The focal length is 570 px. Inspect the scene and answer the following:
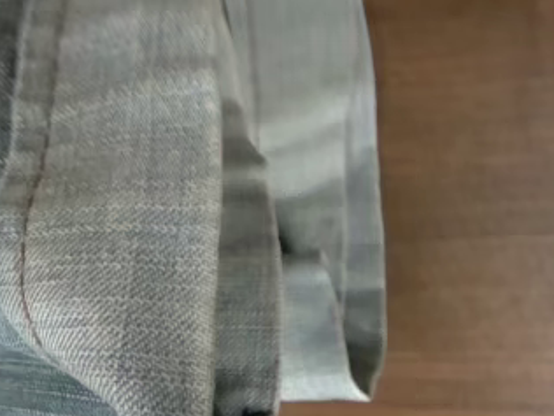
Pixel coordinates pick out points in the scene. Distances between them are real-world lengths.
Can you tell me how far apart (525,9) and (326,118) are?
6.4 cm

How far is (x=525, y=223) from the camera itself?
198 millimetres

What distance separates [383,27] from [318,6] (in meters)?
0.02

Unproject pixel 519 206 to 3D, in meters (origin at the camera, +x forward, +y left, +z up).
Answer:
(0.196, -0.076, 0.001)

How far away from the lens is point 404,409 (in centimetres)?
22.3

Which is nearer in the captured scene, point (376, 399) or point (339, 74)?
point (339, 74)

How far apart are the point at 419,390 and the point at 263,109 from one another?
12.2 cm

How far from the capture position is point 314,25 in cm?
17.2

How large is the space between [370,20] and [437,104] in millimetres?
33

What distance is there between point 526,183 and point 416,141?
0.04 m

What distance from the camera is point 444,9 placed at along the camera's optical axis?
0.583ft

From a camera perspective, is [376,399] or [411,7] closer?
[411,7]

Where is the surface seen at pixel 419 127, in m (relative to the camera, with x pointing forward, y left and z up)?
(0.189, -0.044, 0.025)

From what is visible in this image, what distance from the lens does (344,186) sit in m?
0.19

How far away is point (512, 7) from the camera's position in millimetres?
177

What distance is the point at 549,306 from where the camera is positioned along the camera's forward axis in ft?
0.68

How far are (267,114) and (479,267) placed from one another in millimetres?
90

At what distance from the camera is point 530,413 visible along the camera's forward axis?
220 mm

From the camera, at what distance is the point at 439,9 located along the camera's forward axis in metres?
0.18

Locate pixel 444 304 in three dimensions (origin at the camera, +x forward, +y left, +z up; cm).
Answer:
(20.8, -5.7, -3.4)
